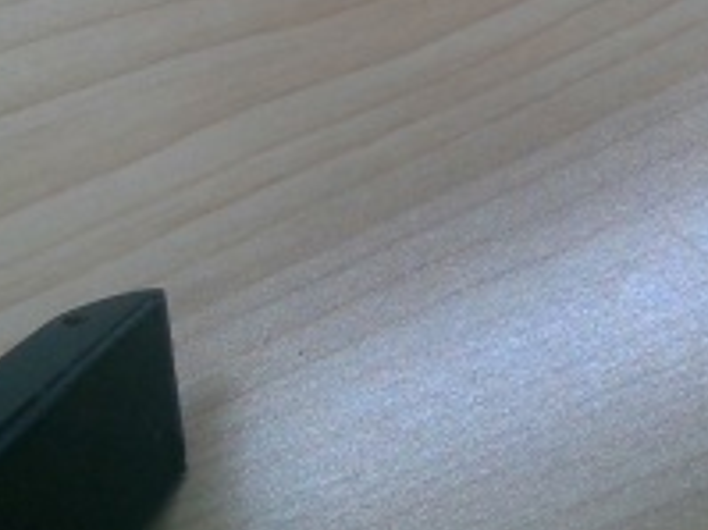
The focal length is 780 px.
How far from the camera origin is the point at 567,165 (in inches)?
4.57

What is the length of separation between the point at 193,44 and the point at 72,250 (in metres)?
0.04

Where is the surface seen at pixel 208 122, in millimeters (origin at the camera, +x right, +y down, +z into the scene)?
(-23, -23, 128)

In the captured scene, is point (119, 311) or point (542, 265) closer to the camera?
point (119, 311)

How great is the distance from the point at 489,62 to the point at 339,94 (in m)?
0.03

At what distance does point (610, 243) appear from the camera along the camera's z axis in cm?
10.9

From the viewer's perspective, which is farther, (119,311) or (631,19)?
(631,19)

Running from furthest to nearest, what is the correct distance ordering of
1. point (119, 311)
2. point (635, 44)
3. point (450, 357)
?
point (635, 44) > point (450, 357) > point (119, 311)

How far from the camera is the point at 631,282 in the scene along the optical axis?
0.11m

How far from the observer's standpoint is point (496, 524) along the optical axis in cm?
9.4

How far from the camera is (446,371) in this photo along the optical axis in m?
0.10

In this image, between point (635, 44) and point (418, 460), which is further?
point (635, 44)

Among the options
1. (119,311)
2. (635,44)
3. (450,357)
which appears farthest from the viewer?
(635,44)

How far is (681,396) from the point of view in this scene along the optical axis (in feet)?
0.32

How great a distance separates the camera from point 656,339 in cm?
10.2

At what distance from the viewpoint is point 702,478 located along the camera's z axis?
93 mm

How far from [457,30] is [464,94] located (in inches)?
0.55

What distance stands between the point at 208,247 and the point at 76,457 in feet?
0.17

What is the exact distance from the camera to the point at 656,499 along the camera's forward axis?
0.303ft

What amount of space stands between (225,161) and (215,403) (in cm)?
3.9

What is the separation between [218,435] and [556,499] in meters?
0.04

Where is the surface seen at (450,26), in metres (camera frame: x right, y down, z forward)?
(0.017, -0.041, 0.132)

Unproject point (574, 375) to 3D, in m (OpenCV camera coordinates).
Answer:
(0.030, 0.015, 0.101)
